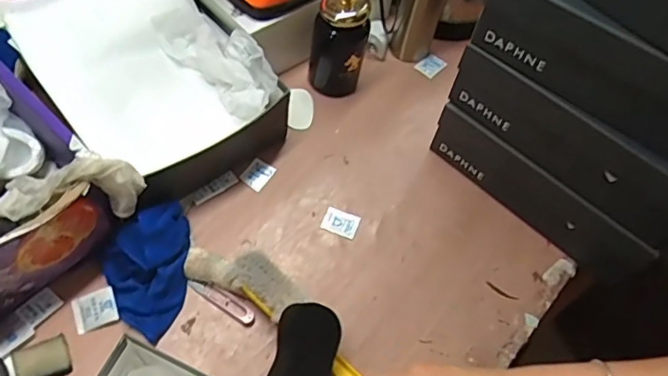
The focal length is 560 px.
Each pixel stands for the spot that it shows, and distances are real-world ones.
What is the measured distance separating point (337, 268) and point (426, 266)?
11.6cm

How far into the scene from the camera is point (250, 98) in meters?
0.71

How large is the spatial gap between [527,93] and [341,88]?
273 millimetres

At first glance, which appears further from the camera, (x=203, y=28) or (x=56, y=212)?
(x=203, y=28)

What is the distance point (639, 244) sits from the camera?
26.82 inches

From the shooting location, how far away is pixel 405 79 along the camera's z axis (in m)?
0.89

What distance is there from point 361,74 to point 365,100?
0.160 ft

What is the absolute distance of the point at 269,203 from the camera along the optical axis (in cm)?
73.8

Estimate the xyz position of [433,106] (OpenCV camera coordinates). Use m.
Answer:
(0.146, -0.122, 0.858)

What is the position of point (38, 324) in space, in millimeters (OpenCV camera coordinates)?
(-338, 156, 609)

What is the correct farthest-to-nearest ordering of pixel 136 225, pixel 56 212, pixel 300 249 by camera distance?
pixel 300 249
pixel 136 225
pixel 56 212

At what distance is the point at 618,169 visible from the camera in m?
0.63

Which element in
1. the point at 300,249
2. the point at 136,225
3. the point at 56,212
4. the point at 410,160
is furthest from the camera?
the point at 410,160

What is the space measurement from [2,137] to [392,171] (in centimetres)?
49.9

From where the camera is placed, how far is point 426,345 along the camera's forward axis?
0.66 metres

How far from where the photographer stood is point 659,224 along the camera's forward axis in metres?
0.66

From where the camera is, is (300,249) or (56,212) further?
(300,249)

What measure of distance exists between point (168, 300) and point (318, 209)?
0.751ft

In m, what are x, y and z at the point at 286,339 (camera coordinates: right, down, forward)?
(-0.052, 0.165, 0.605)

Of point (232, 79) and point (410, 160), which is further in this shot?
point (410, 160)

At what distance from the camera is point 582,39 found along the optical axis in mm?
586

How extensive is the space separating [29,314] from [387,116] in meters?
0.55

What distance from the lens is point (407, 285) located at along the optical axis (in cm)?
70.0
